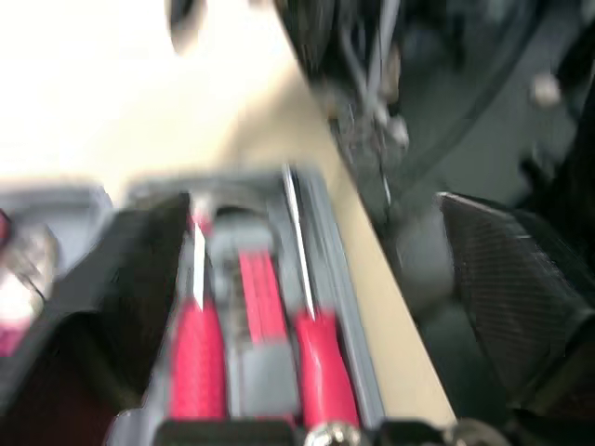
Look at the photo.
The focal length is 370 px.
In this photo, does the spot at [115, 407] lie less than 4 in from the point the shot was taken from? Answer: yes
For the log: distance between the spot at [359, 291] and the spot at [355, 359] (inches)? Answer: 1.5 in
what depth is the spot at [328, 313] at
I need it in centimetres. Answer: 17.0 cm
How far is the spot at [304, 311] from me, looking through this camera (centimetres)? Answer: 17.3 cm
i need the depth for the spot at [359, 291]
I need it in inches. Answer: 7.3 in
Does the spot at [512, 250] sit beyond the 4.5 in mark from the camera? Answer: no
